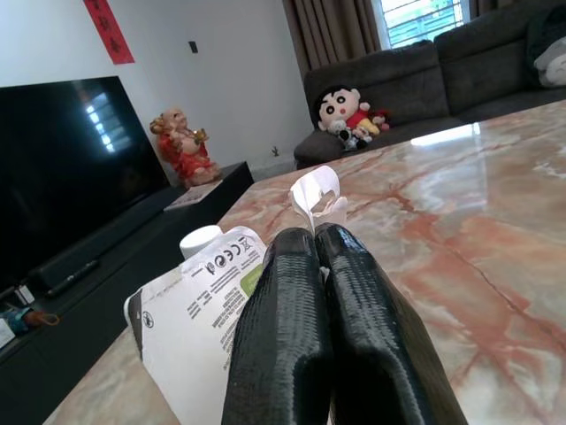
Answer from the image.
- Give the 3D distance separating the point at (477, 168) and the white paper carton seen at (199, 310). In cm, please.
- 50.2 cm.
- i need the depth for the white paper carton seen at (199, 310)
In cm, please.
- 14.8 cm.
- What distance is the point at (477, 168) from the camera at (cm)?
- 52.5 cm.
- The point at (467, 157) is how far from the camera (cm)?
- 58.0 cm.
